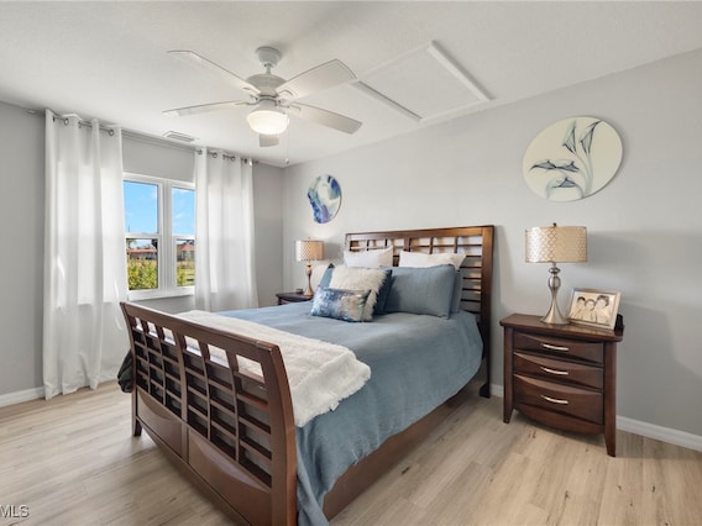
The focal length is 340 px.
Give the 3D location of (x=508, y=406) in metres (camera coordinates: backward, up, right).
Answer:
(-2.51, -1.03, 1.12)

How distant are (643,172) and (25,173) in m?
4.77

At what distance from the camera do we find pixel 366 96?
2713mm

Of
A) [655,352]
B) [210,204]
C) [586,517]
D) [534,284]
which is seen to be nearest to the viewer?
[586,517]

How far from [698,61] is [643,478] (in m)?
2.51

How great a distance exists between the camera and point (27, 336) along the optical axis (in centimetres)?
286

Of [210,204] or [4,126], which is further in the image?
[210,204]

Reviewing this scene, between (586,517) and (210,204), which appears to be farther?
(210,204)

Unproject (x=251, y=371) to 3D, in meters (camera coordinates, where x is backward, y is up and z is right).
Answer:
(-1.41, -0.45, -0.41)

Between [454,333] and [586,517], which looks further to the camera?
[454,333]

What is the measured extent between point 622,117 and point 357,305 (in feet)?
7.41

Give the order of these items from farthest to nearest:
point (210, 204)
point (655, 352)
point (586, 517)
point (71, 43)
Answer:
point (210, 204)
point (655, 352)
point (71, 43)
point (586, 517)

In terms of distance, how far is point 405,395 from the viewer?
73.2 inches

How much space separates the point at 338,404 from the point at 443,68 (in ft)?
7.24

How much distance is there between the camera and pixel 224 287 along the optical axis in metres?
4.13

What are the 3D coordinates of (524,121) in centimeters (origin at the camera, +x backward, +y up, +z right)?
(-285, 115, 140)

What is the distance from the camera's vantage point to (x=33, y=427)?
238cm

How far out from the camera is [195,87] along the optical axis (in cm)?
250

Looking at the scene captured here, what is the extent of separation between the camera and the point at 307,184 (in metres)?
4.62

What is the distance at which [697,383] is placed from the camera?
2.24m

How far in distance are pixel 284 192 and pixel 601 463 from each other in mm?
4354

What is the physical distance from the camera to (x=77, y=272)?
3033 millimetres

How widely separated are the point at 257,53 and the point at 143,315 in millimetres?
1683
